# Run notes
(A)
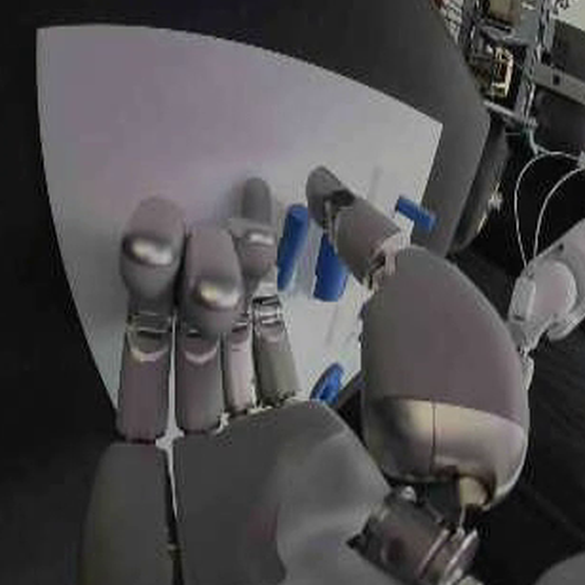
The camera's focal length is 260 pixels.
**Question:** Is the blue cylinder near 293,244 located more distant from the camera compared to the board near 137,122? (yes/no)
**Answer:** Yes.

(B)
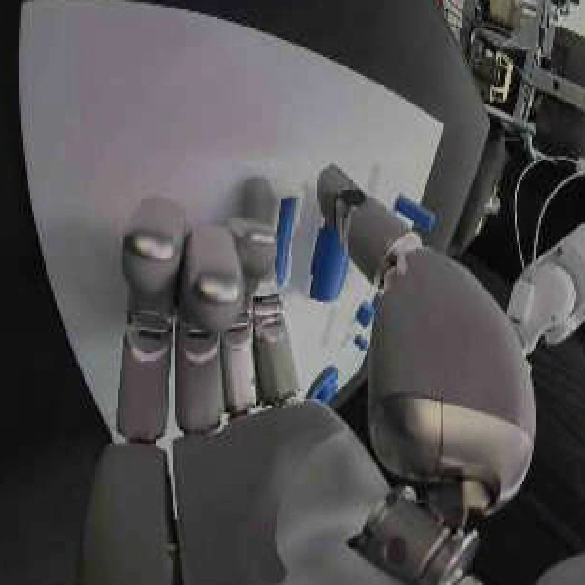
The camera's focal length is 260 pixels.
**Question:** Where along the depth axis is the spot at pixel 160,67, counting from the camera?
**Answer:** Roughly 7.4 cm.

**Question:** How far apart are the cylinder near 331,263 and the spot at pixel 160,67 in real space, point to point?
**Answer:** Roughly 13.1 cm.

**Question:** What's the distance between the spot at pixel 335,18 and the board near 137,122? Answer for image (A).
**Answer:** Roughly 12.1 cm.

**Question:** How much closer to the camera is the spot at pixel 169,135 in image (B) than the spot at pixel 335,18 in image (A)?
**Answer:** 2.2 cm.

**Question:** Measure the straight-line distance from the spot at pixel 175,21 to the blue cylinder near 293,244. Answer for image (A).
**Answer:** Roughly 11.4 cm.

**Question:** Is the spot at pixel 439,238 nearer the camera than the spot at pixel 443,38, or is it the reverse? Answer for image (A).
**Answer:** The spot at pixel 443,38.

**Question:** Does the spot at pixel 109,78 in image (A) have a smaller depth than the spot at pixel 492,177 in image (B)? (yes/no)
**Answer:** Yes.

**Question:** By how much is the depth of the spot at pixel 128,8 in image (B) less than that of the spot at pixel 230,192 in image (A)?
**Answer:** 7.3 cm.

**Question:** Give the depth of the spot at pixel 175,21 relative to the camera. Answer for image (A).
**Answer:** Roughly 7.1 cm.

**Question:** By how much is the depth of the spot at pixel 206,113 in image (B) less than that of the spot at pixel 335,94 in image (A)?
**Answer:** 4.4 cm.

